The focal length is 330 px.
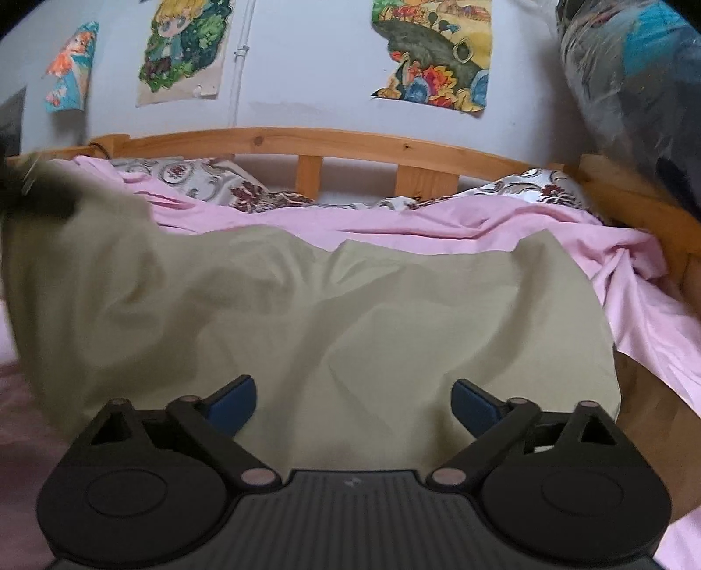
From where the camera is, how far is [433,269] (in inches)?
11.76

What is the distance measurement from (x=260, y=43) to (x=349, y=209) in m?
0.453

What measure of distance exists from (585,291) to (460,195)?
1.115 ft

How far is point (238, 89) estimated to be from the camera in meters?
0.556

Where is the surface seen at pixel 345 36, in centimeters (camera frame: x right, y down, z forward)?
(-2.3, -55.2, 49.7)

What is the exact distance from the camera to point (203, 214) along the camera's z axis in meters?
0.465

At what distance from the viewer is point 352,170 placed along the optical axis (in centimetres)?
57.6

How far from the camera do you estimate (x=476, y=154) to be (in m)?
0.515

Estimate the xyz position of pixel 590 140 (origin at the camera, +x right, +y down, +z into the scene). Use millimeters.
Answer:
(522, -366, 514)

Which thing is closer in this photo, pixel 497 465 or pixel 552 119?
pixel 497 465

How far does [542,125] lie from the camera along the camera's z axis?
20.76 inches

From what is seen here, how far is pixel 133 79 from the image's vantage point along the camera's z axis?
20.75 inches

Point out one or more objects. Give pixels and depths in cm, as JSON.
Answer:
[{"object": "pink sheet", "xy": [517, 219], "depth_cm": 34.8}, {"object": "wooden headboard", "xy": [307, 140], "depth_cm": 53.8}, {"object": "patterned pillows", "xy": [197, 180], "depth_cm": 51.1}]

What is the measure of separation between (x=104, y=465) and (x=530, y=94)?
782 millimetres

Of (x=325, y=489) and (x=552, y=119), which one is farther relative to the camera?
(x=552, y=119)

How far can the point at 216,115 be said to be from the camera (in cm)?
58.1

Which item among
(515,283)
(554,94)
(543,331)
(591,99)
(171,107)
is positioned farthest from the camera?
(171,107)

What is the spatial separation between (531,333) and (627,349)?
91 mm
